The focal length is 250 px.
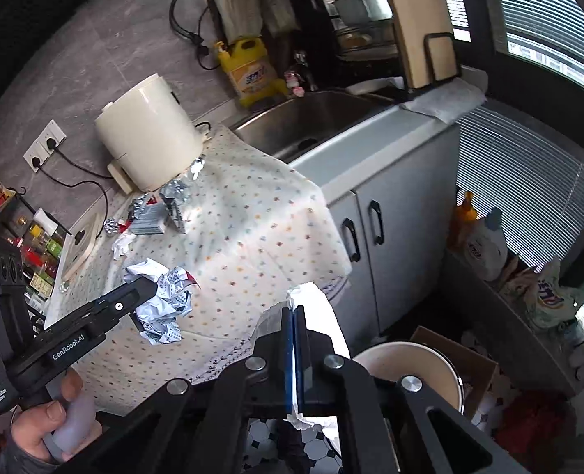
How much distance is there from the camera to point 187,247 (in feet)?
1.216

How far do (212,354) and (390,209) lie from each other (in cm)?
45.2

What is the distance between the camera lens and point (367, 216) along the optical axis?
0.457 m

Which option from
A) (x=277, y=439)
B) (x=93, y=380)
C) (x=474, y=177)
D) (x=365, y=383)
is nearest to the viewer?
(x=365, y=383)

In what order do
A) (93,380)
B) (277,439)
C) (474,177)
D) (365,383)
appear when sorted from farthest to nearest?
(277,439) → (474,177) → (93,380) → (365,383)

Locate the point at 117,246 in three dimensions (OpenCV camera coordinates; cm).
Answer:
(-36.4, 1.5, 43.7)

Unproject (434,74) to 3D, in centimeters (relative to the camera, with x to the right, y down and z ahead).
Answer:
(28.4, -32.9, 36.9)

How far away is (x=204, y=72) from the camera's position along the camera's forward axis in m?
0.636

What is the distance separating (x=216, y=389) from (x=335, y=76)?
0.770 m

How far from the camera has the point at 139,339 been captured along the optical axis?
1.085 feet

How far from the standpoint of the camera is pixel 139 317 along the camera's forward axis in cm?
16.8

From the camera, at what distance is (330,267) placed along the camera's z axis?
0.421 m

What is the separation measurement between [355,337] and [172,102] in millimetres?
913

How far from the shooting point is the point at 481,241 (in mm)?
610

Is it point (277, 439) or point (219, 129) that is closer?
point (219, 129)

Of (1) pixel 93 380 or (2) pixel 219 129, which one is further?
(2) pixel 219 129

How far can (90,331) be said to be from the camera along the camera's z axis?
0.110m

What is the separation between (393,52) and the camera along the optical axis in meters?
0.437

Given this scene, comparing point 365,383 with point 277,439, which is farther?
point 277,439

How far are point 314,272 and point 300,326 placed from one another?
32.9 centimetres

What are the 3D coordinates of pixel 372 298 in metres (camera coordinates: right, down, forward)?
(0.232, 0.177, 0.688)

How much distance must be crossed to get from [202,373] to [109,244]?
392mm

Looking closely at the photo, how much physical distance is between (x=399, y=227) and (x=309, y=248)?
0.862ft
